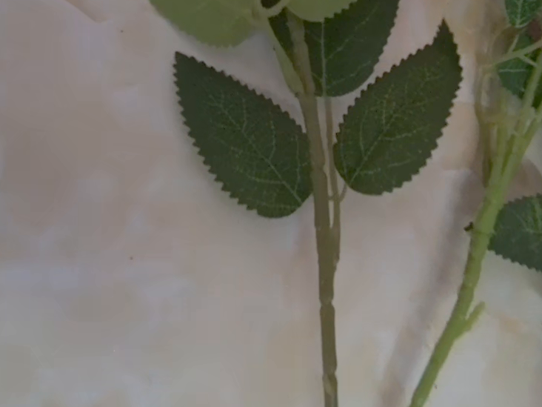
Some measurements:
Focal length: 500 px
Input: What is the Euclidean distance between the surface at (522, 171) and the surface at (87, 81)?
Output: Just about 15.7 centimeters.
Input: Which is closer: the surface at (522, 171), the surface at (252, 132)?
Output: Going with the surface at (252, 132).
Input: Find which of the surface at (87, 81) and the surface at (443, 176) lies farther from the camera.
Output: Looks like the surface at (443, 176).
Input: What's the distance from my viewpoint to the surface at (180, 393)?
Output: I'd say 15.4 centimeters.
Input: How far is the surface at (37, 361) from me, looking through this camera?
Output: About 14.7 centimeters from the camera.
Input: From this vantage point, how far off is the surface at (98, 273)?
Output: It's about 15.1 centimeters away.
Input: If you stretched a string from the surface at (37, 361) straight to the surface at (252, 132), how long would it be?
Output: Just about 8.2 centimeters.
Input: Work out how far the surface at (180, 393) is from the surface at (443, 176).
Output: Best guess: 11.1 centimeters.
